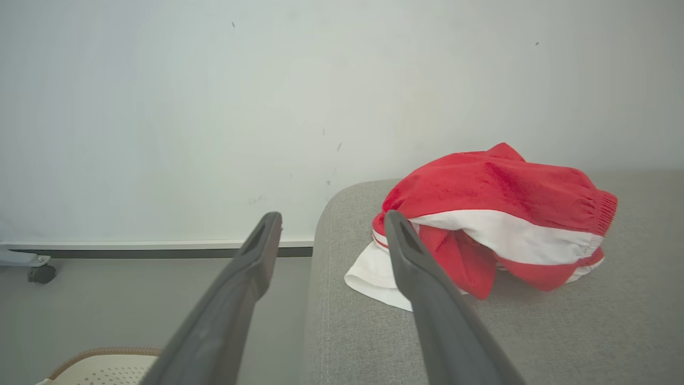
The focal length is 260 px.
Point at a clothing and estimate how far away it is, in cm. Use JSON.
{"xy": [496, 214], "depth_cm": 21.4}
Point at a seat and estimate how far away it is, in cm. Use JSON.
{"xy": [563, 335], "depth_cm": 20.9}
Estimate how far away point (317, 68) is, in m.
0.49
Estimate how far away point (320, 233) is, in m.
0.42
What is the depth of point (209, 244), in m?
0.74
